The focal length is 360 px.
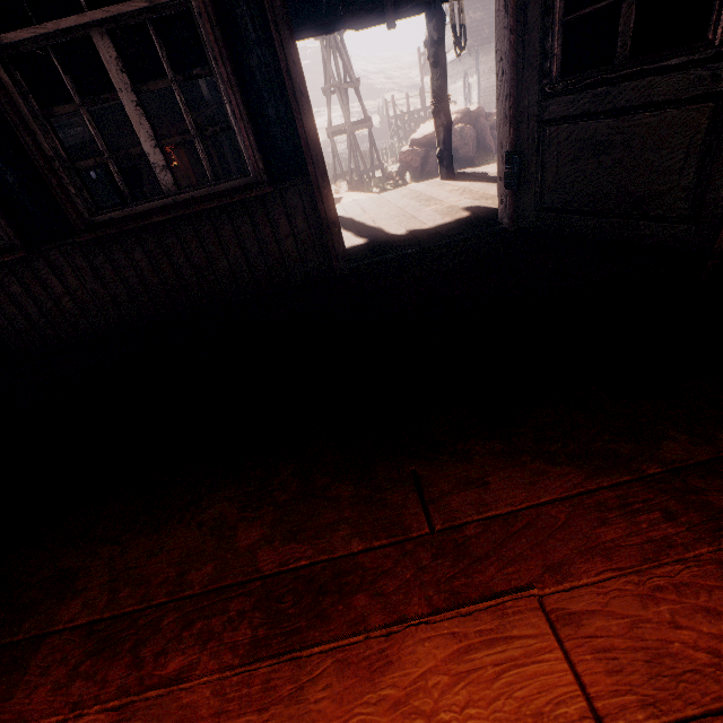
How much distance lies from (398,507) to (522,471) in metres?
0.43

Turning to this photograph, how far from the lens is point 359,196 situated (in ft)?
44.7

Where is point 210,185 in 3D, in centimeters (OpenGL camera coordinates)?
(-120, 140, -288)

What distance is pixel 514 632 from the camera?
0.83 m

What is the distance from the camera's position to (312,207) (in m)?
3.03

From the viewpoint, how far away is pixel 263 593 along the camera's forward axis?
105 centimetres

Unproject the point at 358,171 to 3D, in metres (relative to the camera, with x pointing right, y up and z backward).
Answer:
(-0.12, 8.05, -15.30)

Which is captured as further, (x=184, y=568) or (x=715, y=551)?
(x=184, y=568)

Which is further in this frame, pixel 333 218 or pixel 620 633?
pixel 333 218

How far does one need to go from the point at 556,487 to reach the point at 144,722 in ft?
4.07

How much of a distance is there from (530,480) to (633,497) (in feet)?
0.89

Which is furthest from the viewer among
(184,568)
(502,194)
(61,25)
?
(502,194)

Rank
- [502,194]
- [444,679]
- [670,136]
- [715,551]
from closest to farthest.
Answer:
1. [444,679]
2. [715,551]
3. [670,136]
4. [502,194]

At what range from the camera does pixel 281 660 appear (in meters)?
0.89

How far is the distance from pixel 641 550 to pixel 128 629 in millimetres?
1434

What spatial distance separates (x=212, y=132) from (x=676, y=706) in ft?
11.8

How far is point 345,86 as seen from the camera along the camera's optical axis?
46.3 feet

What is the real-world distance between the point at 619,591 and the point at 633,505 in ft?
0.87

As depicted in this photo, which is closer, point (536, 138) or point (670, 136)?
point (670, 136)

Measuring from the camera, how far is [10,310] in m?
3.13

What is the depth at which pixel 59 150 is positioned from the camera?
265cm

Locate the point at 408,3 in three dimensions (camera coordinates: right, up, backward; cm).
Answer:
(53, 401, -406)

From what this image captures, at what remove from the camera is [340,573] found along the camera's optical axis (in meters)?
1.05
